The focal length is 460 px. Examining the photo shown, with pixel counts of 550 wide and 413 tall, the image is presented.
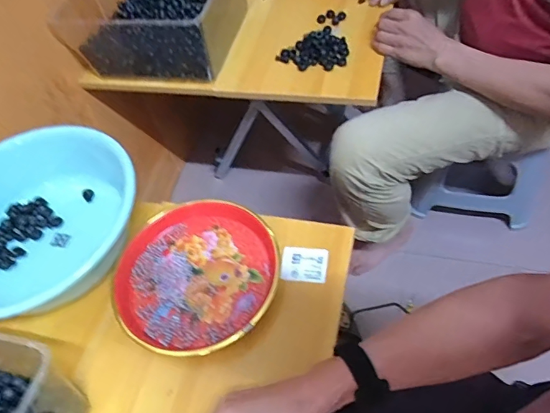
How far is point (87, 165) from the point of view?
684 mm

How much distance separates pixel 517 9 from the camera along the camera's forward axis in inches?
27.44

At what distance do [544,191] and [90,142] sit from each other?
3.333ft

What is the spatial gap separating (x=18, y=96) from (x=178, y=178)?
0.57 meters

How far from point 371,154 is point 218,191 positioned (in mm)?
646

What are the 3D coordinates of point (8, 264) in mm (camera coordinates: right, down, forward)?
(-389, 84, 665)

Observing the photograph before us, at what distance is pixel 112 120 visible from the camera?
3.333 feet

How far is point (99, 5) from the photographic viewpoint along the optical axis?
3.042ft

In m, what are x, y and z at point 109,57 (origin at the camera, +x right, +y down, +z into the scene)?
(-0.316, -0.284, 0.868)

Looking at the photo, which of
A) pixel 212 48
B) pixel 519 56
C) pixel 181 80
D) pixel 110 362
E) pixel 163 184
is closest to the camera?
pixel 110 362

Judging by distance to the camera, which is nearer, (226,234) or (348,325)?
(226,234)

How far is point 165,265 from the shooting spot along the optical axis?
0.63 meters

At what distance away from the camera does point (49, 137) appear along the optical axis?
2.132ft

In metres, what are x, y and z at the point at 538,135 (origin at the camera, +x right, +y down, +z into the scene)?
(0.467, -0.126, 0.807)

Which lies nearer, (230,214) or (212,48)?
(230,214)

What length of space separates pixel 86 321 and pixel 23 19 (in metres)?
0.52

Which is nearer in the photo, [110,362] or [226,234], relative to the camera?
[110,362]

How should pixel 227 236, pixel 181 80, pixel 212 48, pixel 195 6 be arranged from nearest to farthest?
pixel 227 236
pixel 181 80
pixel 195 6
pixel 212 48

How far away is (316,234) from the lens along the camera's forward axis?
63.1 centimetres

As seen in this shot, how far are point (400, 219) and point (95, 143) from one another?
59.5 cm

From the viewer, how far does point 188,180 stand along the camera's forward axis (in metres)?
1.32

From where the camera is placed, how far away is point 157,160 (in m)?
1.24

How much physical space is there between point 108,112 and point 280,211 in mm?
510
